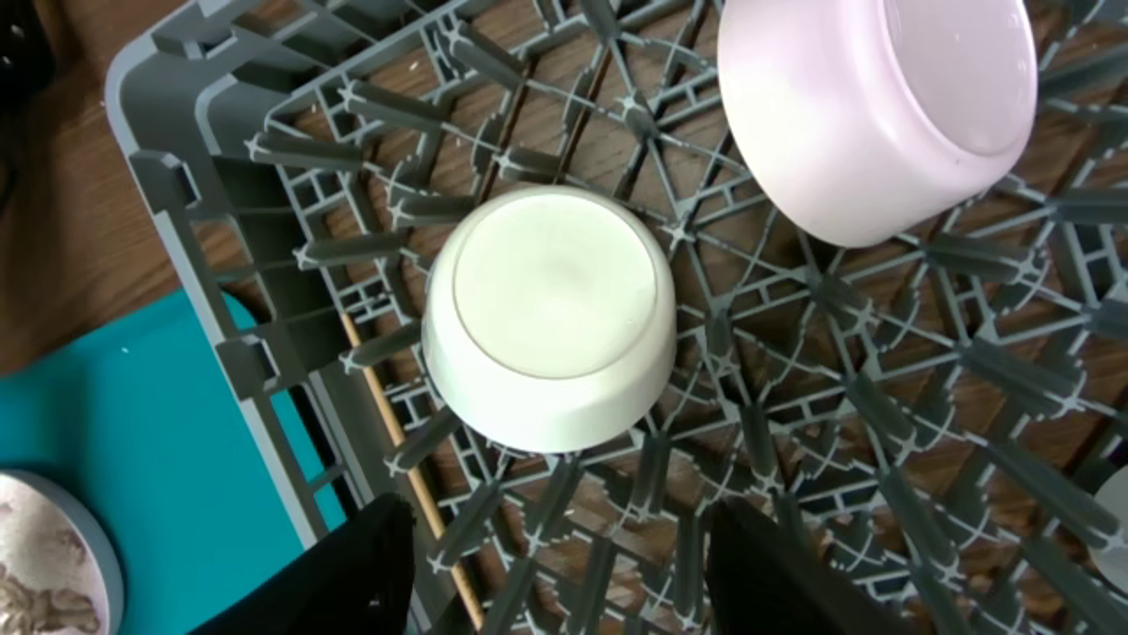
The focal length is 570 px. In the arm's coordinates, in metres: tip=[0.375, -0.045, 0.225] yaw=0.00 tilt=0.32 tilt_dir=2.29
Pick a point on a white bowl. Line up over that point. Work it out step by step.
White bowl: at (550, 334)
Spot straight below the gripper: (632, 345)
Gap right in the image ≈ -0.031 m
Gap up in the image ≈ 0.004 m
Image right, in the arm's axes = (cos(yaw), sin(yaw)) = (cos(0.00), sin(0.00)) = (1.000, 0.000)
Image up, in the arm's axes = (-sin(yaw), cos(yaw)) = (0.000, 1.000)
Move = gap right * image right + gap up * image up = -0.031 * (1.000, 0.000) + 0.004 * (0.000, 1.000) = (-0.031, 0.004) m
Goal = tip + move = (0.375, -0.045) + (-0.031, 0.004) = (0.344, -0.041) m
Length of the move = sqrt((-0.031)^2 + 0.004^2) = 0.031 m
Already lined up (within 0.02 m)? 0.031 >= 0.02, so no
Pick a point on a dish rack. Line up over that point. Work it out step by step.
Dish rack: at (899, 378)
Spot straight below the gripper: (632, 345)
Gap right in the image ≈ 0.125 m
Gap up in the image ≈ -0.031 m
Image right, in the arm's axes = (cos(yaw), sin(yaw)) = (cos(0.00), sin(0.00)) = (1.000, 0.000)
Image up, in the arm's axes = (-sin(yaw), cos(yaw)) = (0.000, 1.000)
Move = gap right * image right + gap up * image up = 0.125 * (1.000, 0.000) + (-0.031) * (0.000, 1.000) = (0.125, -0.031) m
Goal = tip + move = (0.375, -0.045) + (0.125, -0.031) = (0.500, -0.076) m
Length of the move = sqrt(0.125^2 + (-0.031)^2) = 0.129 m
Already lined up (within 0.02 m)? 0.129 >= 0.02, so no
